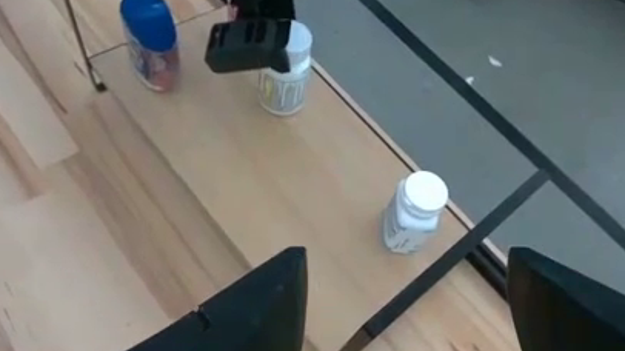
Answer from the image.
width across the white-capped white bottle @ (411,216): 46 millimetres
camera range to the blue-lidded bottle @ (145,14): 449 millimetres
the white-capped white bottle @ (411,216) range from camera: 433 millimetres
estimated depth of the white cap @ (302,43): 471 millimetres
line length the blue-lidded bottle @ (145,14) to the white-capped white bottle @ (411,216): 299 millimetres
